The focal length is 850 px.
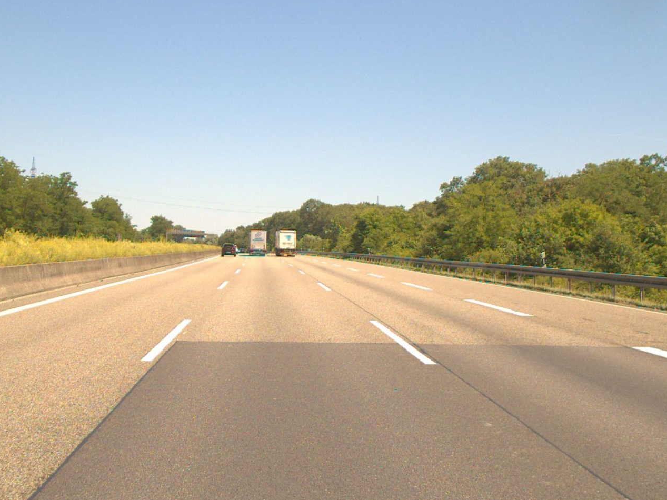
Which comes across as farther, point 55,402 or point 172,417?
point 55,402

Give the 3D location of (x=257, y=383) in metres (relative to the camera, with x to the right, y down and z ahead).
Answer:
(-0.85, 1.41, 9.43)

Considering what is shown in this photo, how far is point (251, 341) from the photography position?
43.3ft

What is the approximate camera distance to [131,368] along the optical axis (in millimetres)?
10401

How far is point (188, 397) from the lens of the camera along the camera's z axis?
8.32 meters

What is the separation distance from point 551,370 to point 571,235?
33.8 m

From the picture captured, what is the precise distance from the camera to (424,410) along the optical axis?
804cm

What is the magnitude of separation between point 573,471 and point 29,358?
7502 mm

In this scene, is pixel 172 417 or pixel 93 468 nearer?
pixel 93 468

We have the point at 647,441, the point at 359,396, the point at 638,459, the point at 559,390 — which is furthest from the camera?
the point at 559,390

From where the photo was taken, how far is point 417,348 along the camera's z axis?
12727 millimetres

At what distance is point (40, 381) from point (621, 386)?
6.44 meters

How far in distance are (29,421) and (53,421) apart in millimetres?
234

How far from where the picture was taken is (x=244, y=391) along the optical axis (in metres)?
8.91

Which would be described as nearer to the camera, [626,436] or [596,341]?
[626,436]

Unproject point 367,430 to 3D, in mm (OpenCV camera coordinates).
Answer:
(281, 1433, 7109)

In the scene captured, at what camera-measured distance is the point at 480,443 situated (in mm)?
6775

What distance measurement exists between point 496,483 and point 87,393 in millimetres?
4516

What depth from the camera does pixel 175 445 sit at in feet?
21.4

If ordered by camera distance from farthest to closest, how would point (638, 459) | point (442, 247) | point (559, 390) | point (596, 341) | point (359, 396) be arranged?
point (442, 247), point (596, 341), point (559, 390), point (359, 396), point (638, 459)

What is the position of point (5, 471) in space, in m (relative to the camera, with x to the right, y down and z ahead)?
(-2.18, 1.41, 5.58)

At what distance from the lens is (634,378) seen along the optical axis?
33.9ft

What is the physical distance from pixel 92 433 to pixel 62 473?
1.15 metres
